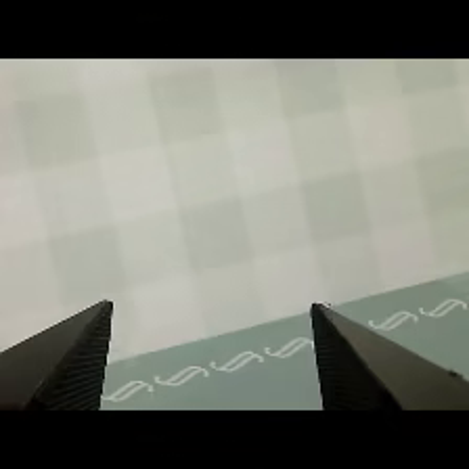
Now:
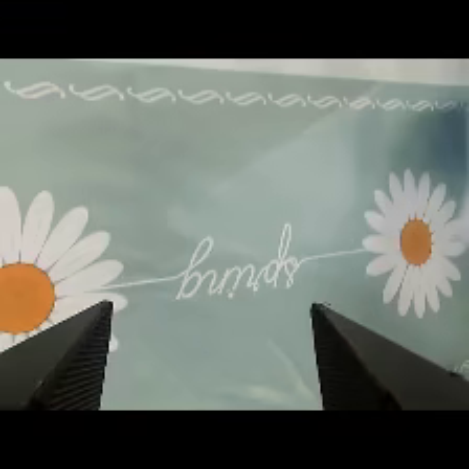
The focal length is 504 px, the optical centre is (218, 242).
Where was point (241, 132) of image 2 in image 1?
hidden
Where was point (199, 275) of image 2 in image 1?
out of view
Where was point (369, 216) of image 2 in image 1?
out of view
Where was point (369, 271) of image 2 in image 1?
out of view
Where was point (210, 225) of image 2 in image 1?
out of view
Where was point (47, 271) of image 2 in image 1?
out of view
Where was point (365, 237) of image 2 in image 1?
out of view
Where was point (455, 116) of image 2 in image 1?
out of view
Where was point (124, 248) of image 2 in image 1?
out of view
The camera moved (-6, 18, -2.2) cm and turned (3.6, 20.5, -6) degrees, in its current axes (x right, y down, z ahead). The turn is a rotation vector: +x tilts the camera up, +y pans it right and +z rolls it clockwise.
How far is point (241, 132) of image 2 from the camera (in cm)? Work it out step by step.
Match in image 1: hidden, so can't triangulate
Estimated depth ≈ 34.7 cm
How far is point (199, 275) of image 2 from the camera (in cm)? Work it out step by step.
Match in image 1: out of view, so can't triangulate
Estimated depth ≈ 32.6 cm
